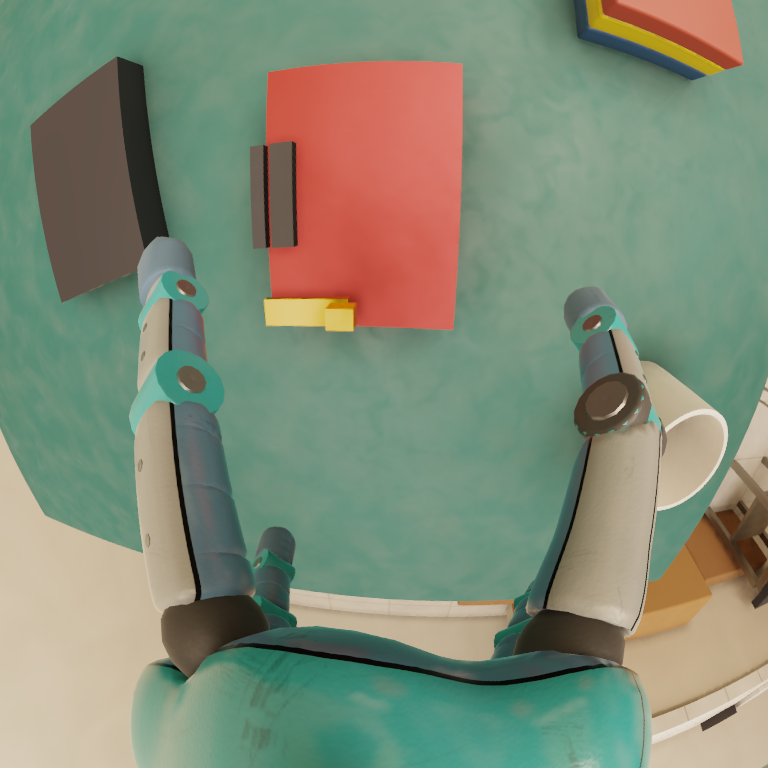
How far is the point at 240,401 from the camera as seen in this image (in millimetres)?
311

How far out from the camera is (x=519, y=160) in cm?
21.1

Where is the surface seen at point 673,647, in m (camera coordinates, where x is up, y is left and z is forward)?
(-0.924, -1.015, 0.793)

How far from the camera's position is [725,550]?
3.430ft

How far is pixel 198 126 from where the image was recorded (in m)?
0.210

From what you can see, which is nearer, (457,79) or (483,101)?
(457,79)

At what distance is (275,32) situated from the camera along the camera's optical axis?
0.176 metres

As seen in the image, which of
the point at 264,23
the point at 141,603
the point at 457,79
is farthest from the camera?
the point at 141,603

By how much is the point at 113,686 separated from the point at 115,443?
3.439 ft

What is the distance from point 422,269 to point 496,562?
0.341 metres

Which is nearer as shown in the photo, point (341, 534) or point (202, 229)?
point (202, 229)

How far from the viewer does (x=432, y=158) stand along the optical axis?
17.3 centimetres

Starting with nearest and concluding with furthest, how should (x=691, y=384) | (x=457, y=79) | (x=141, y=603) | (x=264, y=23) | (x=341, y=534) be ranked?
(x=457, y=79) < (x=264, y=23) < (x=691, y=384) < (x=341, y=534) < (x=141, y=603)

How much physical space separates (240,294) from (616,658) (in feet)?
0.964

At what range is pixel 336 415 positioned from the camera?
309 mm

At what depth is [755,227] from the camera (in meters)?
0.195

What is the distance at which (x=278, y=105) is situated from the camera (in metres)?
0.162

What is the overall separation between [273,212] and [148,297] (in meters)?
0.130

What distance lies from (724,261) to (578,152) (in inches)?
6.64

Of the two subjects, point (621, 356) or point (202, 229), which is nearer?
point (621, 356)

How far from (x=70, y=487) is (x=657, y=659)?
5.383 ft

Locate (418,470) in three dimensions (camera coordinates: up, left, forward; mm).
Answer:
(-77, -31, 328)

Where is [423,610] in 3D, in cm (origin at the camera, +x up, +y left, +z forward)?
(-113.9, -19.9, 163.7)
